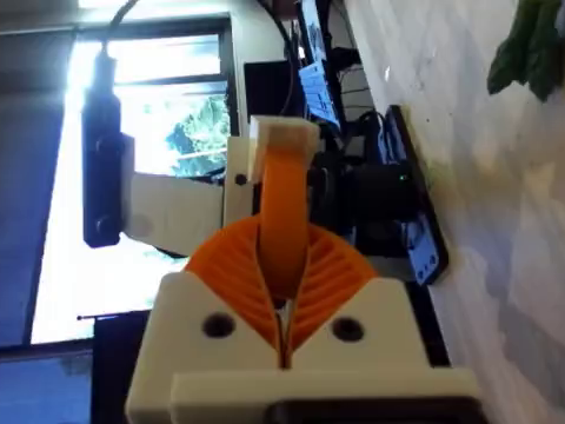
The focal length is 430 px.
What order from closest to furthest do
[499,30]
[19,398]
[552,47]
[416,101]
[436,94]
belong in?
[552,47] → [499,30] → [436,94] → [416,101] → [19,398]

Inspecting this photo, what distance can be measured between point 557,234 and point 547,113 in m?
0.070

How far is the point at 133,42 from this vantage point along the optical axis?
2.266 metres

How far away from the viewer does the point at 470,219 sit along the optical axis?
1.145 feet

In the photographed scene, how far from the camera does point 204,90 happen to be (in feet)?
7.432

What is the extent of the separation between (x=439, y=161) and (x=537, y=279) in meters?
0.145

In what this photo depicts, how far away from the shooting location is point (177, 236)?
1.077 ft

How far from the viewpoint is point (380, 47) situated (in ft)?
1.651

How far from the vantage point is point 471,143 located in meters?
0.333

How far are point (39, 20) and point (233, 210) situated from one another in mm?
2376

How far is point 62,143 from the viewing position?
2.008m

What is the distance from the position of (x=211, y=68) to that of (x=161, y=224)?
6.857ft

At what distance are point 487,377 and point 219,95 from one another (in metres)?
2.143

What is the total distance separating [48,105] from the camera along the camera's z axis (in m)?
2.047

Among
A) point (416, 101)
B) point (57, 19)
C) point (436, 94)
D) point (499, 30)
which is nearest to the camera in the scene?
point (499, 30)

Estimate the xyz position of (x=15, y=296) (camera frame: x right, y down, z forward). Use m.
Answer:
(-1.110, 0.351, 1.763)

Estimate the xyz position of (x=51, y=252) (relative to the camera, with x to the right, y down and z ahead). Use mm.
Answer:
(-1010, 178, 1852)

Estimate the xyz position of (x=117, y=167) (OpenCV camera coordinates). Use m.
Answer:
(-0.130, -0.035, 0.334)

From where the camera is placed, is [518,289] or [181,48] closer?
[518,289]

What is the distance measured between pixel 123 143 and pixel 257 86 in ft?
3.640

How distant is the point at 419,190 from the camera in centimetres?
41.8

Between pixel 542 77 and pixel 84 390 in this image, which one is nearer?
pixel 542 77

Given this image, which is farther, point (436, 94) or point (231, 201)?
point (436, 94)
